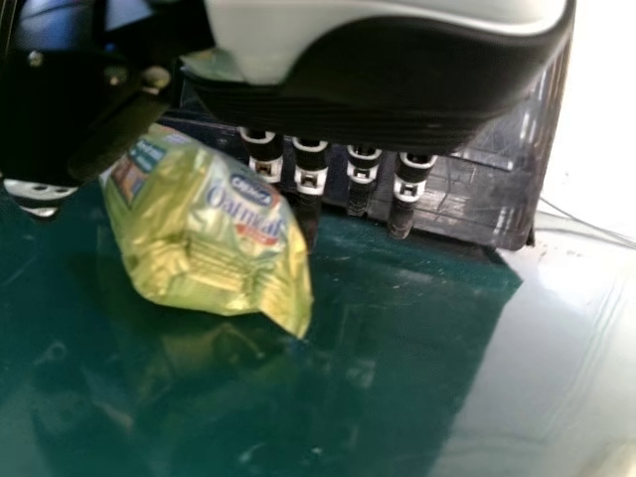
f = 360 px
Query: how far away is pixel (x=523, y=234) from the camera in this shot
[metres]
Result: I'd say 0.198 metres.
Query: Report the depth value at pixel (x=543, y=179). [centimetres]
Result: I'd estimate 19.2 centimetres.
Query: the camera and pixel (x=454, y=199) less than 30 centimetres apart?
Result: Yes
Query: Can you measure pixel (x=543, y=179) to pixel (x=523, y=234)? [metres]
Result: Just about 0.035 metres.
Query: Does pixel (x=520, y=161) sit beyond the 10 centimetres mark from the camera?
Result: Yes
